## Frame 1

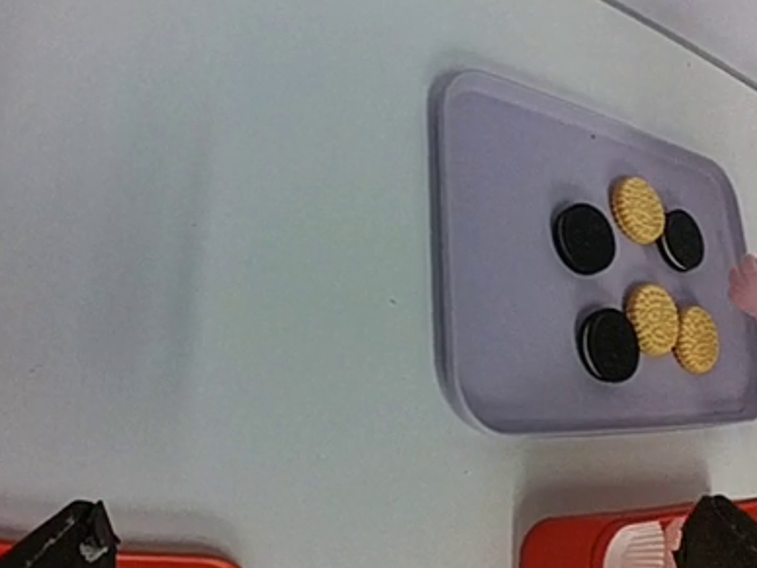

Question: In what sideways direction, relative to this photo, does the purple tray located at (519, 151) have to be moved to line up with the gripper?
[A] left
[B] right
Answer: A

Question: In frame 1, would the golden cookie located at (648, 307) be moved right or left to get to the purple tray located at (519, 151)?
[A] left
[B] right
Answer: A

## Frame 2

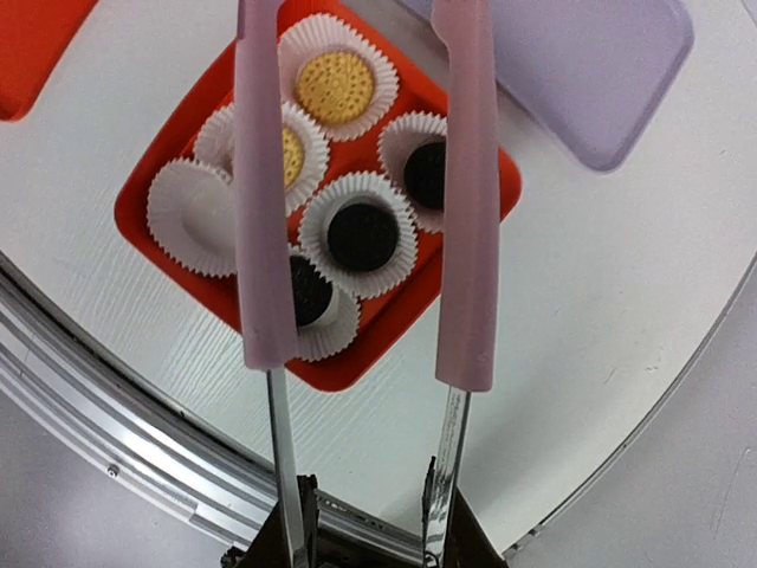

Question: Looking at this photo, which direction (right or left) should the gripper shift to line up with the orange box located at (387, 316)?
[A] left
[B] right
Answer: B

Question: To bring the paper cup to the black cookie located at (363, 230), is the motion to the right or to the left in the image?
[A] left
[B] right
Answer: B

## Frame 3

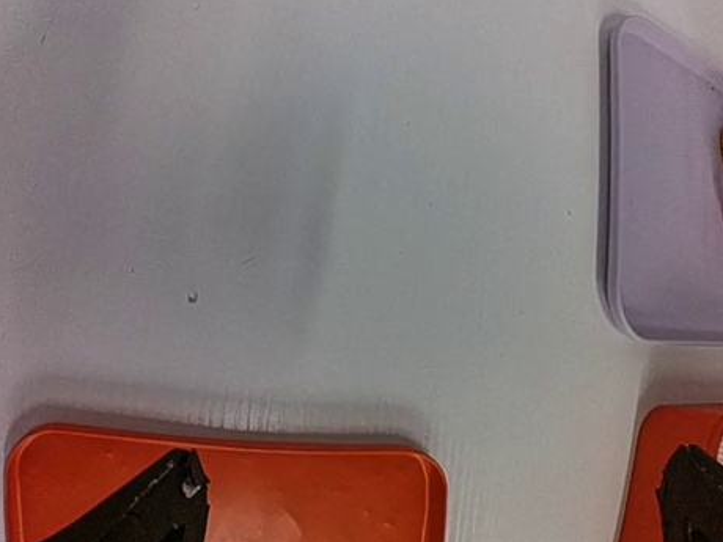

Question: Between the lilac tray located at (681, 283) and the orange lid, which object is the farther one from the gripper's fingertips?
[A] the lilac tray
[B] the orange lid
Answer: A

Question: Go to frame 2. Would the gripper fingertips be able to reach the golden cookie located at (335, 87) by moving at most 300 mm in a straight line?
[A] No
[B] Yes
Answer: B

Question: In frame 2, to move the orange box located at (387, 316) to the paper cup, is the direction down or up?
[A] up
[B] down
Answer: A

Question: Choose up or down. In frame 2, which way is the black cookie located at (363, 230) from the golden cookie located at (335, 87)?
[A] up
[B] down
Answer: B

